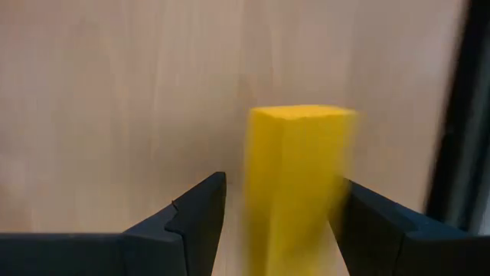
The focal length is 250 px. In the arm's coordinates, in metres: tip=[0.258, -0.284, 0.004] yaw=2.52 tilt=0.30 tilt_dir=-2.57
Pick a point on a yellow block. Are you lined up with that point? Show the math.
Yellow block: pixel (294, 191)
Going straight down, the gripper lands at: (270, 183)
Error right in the image ~ 0.002 m
Error up in the image ~ 0.005 m, after correcting for the viewing angle (in raw pixels, the point is below the landing spot)
Image right, in the arm's axes = (cos(yaw), sin(yaw)) = (cos(2.52), sin(2.52)) = (-0.813, 0.582)
Image up, in the arm's axes = (-sin(yaw), cos(yaw)) = (-0.582, -0.813)
Move = error right * image right + error up * image up = 0.002 * (-0.813, 0.582) + 0.005 * (-0.582, -0.813) = (-0.005, -0.003) m
New position = tip + move = (0.258, -0.284) + (-0.005, -0.003) = (0.253, -0.287) m
Distance to move = sqrt((-0.005)**2 + (-0.003)**2) = 0.006 m
Lined up (within 0.02 m)? 0.006 < 0.02, so yes
